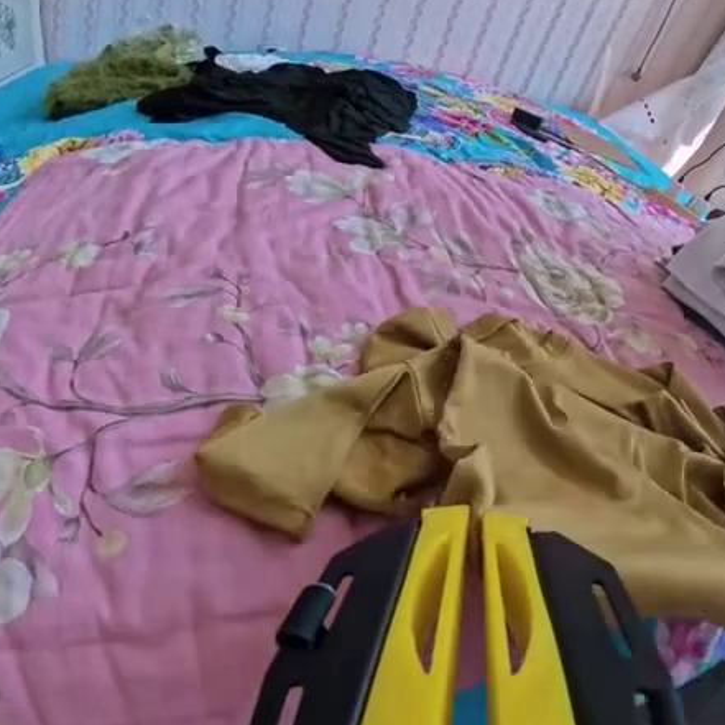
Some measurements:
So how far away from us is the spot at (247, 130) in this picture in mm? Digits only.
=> 892
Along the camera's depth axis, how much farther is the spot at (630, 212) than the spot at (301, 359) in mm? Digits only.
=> 604
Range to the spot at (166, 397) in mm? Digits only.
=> 365
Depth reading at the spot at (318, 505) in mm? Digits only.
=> 296
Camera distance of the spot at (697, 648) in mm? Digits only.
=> 309
